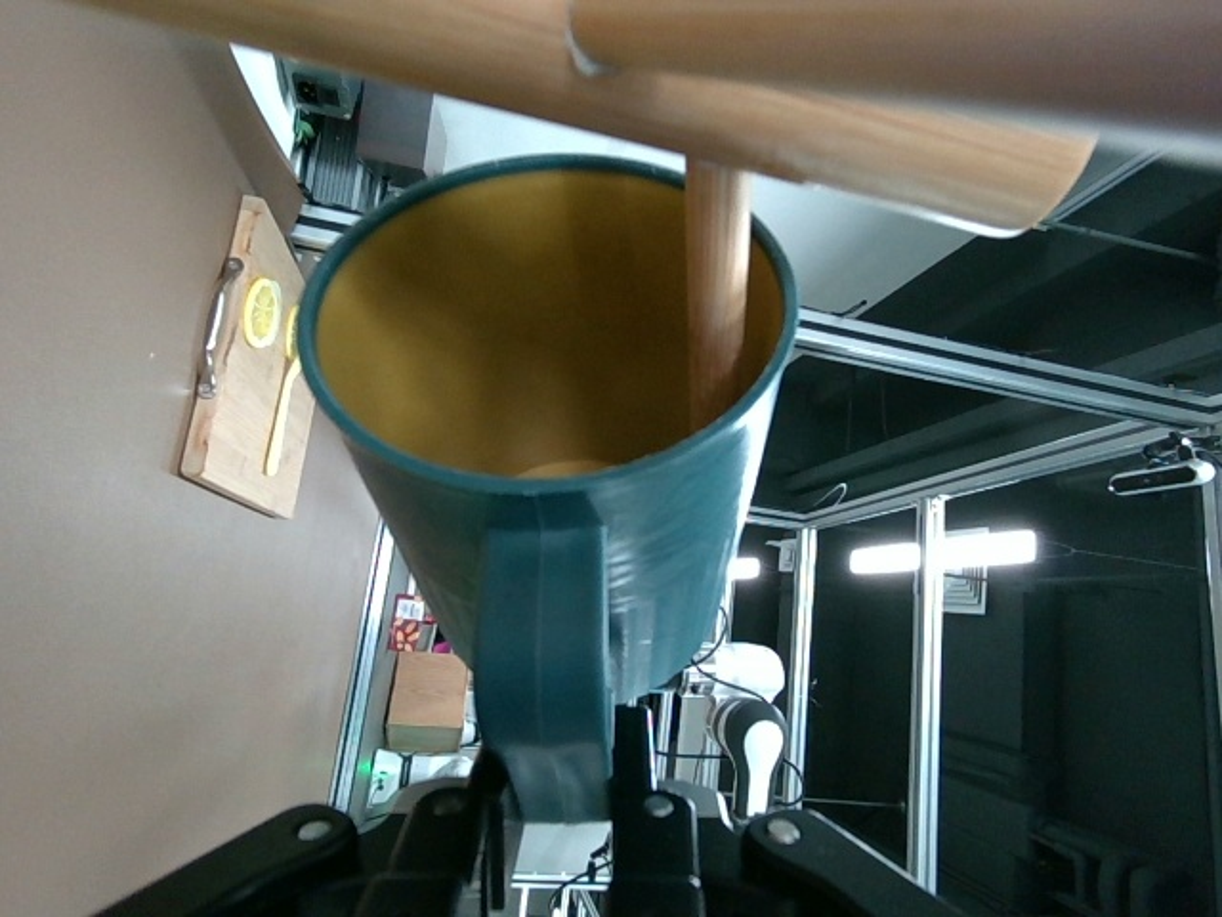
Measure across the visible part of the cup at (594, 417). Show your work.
Physical span ≈ 9.9 cm
Edge pixels: (473, 169), (702, 638)
Apparent span = sqrt((702 - 473)^2 + (638 - 169)^2) = 522 px
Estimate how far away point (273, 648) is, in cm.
95.3
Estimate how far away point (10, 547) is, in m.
0.363
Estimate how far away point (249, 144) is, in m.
0.604
